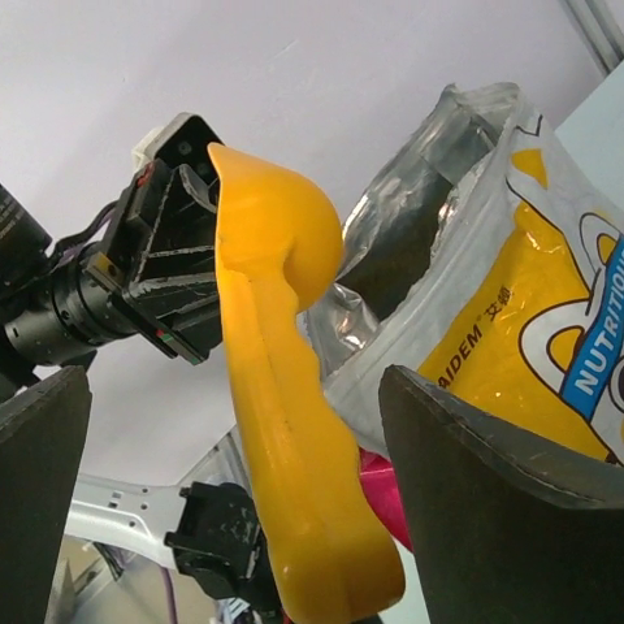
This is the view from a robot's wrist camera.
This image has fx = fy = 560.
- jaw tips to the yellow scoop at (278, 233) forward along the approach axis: 5.5 cm
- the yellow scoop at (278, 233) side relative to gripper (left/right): right
